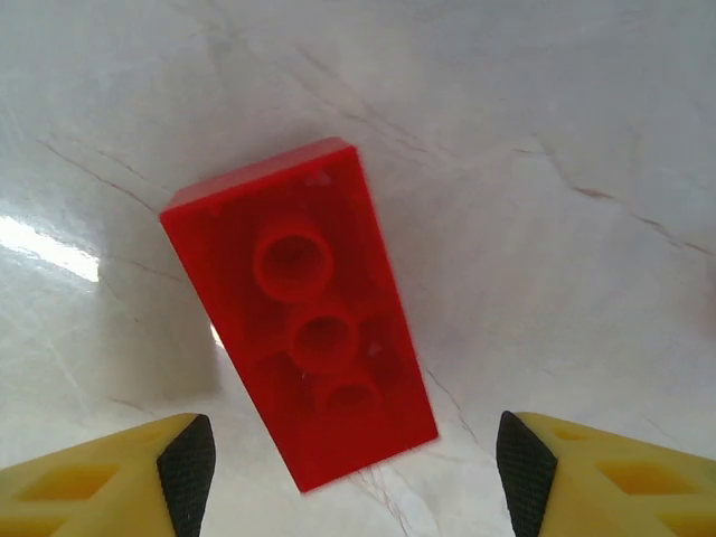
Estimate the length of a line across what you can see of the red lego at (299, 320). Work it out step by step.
Actual span: about 3.2 cm
Edge pixels: (225, 346), (395, 288)
Span in pixels = sqrt((395 - 225)^2 + (346 - 288)^2) = 180 px
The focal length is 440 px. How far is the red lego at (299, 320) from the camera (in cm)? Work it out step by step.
Distance = focal length * actual span / span in pixels = 440 * 3.2 / 180 = 7.8 cm
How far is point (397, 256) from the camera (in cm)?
10.0
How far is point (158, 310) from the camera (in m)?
0.093
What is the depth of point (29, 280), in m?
0.085
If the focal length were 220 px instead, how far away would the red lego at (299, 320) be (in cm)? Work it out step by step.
Distance = focal length * actual span / span in pixels = 220 * 3.2 / 180 = 3.9 cm
